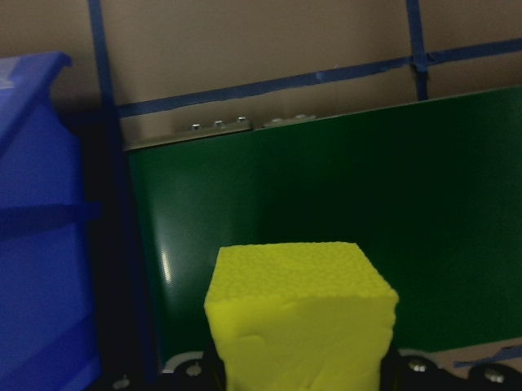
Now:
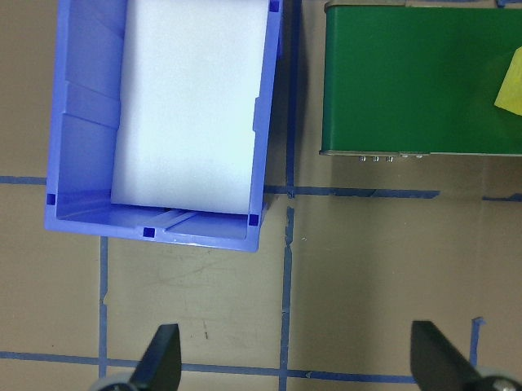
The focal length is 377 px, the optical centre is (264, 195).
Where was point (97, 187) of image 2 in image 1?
out of view
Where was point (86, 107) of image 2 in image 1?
out of view
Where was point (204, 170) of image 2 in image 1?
out of view
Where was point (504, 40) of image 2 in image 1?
[429, 154]
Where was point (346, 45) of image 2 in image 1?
[164, 212]
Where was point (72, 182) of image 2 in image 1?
out of view
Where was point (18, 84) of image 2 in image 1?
out of view
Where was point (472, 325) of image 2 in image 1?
out of view
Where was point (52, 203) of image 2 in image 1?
out of view
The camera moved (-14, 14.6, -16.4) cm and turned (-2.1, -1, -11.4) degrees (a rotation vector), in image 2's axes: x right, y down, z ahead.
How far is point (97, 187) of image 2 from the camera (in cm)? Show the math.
Same point in image 1: out of view, so can't triangulate
Estimated depth ≈ 41.5 cm
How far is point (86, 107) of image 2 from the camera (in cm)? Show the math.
Same point in image 1: out of view, so can't triangulate
Estimated depth ≈ 38.1 cm
